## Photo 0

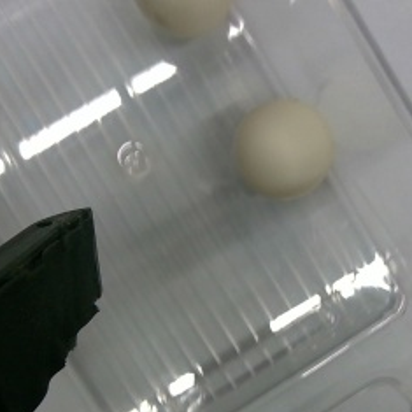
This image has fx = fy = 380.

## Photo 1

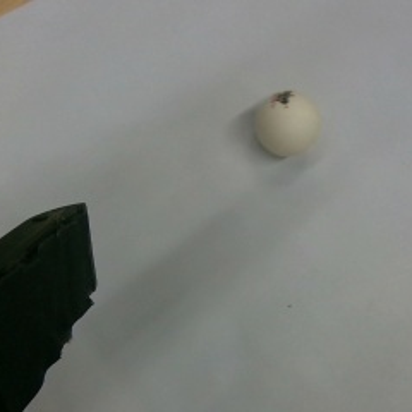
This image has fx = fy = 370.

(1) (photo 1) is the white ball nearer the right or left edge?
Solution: Right
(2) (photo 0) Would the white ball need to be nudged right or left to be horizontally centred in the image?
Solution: Left
